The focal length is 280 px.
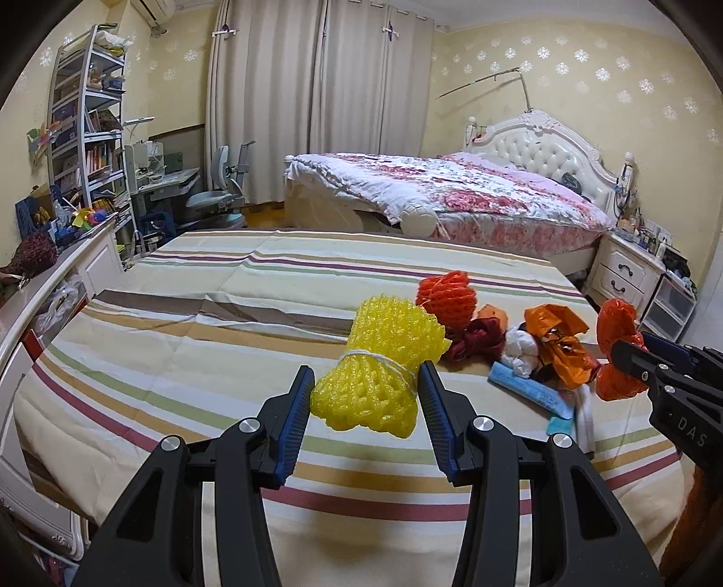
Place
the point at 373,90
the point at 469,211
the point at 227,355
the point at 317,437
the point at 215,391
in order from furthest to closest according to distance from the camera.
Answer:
the point at 373,90, the point at 469,211, the point at 227,355, the point at 215,391, the point at 317,437

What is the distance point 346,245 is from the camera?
0.438 meters

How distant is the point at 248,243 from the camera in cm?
43.8

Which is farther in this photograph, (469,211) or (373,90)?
(373,90)

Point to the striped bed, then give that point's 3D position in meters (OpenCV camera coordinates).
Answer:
(181, 325), at (-0.198, 0.024, 0.250)

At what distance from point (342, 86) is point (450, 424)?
3140 mm

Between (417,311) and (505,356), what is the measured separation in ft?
0.455

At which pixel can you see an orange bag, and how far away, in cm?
[556, 339], 20.1 cm

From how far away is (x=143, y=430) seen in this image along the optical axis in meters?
0.145

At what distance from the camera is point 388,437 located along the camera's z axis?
6.88 inches

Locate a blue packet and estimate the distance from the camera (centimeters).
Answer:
(529, 391), 19.6 centimeters

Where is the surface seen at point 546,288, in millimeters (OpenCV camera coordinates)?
(280, -23, 362)

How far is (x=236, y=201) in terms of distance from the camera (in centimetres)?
204.7

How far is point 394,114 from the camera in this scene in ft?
8.594

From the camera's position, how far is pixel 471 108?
240.9cm

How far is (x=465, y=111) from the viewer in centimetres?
248.9

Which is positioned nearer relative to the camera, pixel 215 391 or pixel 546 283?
pixel 215 391

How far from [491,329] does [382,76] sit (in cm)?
324.9

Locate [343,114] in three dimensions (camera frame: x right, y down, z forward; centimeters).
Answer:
(-23.2, -197.8, 240.6)

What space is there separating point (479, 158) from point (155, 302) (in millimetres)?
2660
